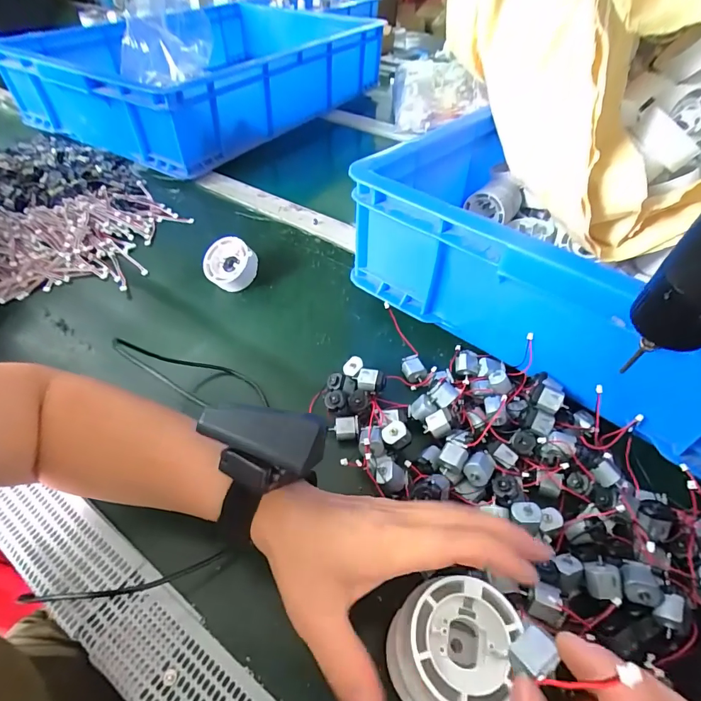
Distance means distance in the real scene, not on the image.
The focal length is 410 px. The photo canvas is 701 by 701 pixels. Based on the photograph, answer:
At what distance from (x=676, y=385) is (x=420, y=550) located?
20.8cm

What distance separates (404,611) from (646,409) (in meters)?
0.228

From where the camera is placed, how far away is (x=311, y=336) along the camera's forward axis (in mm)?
427

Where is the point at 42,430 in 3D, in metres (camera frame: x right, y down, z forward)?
(-0.200, 0.052, 0.267)

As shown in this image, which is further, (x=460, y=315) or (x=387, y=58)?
(x=387, y=58)

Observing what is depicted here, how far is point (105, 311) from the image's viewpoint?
44.9 cm

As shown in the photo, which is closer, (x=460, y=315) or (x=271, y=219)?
(x=460, y=315)

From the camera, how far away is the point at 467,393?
0.354 metres

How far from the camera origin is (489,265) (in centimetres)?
30.9

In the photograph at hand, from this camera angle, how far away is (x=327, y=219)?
0.541 m

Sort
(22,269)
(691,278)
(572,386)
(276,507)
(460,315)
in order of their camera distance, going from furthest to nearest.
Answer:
(22,269)
(460,315)
(572,386)
(276,507)
(691,278)

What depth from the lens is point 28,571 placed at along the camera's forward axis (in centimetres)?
28.1

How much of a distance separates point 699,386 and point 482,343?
6.18 inches

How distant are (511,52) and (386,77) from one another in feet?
1.926

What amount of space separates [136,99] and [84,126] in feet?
0.637

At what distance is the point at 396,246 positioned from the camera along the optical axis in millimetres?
371

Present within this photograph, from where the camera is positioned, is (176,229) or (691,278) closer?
(691,278)

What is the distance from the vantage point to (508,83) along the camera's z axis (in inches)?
28.08

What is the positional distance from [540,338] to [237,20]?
112.6 cm

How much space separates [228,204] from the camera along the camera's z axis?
572 millimetres

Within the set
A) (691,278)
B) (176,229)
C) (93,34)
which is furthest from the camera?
(93,34)

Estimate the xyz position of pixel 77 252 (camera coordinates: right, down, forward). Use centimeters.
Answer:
(-32.5, -11.6, 48.6)

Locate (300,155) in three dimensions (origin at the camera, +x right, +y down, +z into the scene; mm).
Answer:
(-98, -381, 799)
